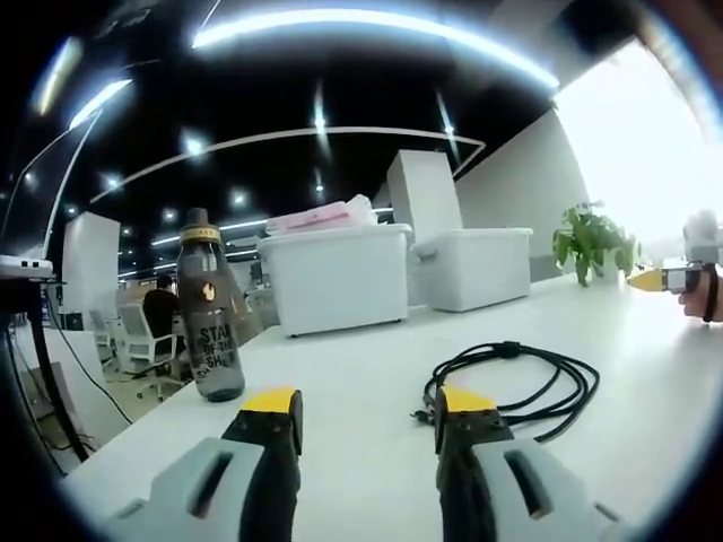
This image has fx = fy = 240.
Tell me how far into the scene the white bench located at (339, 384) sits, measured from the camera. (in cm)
28.0cm
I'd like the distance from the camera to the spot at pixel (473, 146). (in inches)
121.7in
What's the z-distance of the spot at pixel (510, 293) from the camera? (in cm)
68.3cm
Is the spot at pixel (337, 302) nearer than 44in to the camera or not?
yep
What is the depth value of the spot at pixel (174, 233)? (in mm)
3643mm
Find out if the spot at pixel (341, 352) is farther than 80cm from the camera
nope
